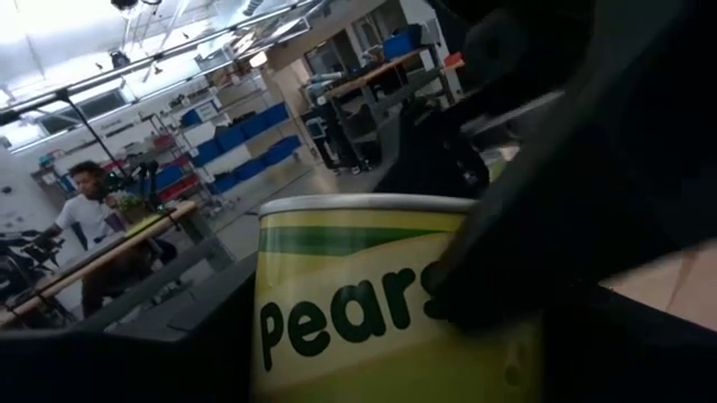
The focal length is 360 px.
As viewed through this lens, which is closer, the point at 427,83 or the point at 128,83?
the point at 427,83

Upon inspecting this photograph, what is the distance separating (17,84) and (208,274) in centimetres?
362.8

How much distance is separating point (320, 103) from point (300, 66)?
175.6cm

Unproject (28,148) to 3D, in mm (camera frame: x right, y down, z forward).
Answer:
(-3897, -664, 4208)

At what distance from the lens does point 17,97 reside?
171.93 inches

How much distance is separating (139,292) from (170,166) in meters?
3.028

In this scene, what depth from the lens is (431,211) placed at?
0.066 m

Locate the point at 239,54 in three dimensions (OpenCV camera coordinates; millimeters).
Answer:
(-1976, -2446, 5856)

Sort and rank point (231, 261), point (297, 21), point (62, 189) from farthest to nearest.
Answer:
point (297, 21)
point (62, 189)
point (231, 261)

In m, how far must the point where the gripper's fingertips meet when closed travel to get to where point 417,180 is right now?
0.046

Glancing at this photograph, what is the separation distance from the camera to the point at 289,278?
0.068m

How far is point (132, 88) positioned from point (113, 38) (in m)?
0.666

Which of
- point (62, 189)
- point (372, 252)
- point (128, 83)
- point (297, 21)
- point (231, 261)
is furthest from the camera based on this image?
point (297, 21)

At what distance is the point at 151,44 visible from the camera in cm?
516.5

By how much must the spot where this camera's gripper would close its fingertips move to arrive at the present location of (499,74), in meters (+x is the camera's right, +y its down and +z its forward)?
(0.040, -0.066, 0.021)

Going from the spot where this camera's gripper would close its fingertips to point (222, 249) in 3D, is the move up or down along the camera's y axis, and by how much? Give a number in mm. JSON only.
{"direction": "down", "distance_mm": 360}

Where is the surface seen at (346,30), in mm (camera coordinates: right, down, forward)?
(-216, -2645, 5485)

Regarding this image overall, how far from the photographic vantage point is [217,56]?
5.736 meters

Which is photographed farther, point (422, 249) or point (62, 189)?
point (62, 189)

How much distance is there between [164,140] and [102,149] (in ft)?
2.600

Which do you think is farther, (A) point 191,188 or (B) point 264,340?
(A) point 191,188

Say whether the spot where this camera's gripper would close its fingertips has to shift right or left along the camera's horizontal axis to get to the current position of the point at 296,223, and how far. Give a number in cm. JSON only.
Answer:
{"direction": "left", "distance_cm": 2.3}

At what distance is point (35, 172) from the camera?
4.215m

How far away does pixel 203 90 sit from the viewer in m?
5.628

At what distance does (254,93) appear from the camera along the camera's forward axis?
605.2 centimetres

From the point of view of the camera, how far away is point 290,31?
19.195 feet

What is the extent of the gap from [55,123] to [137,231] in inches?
119.43
